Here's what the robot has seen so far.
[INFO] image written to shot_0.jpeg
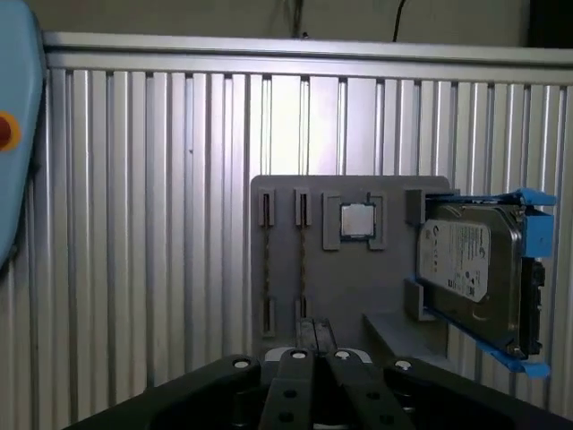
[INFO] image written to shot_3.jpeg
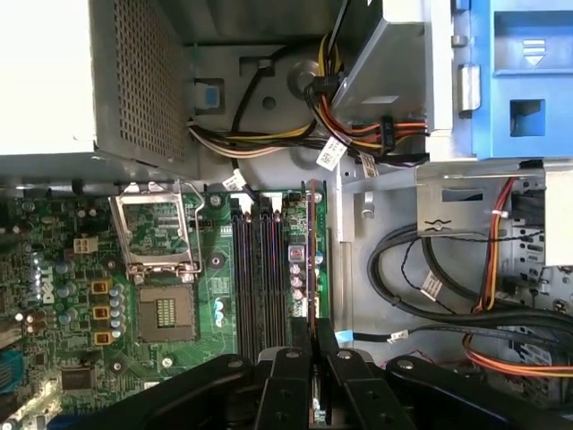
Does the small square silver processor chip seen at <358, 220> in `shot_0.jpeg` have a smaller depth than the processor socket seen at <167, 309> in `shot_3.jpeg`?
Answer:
No
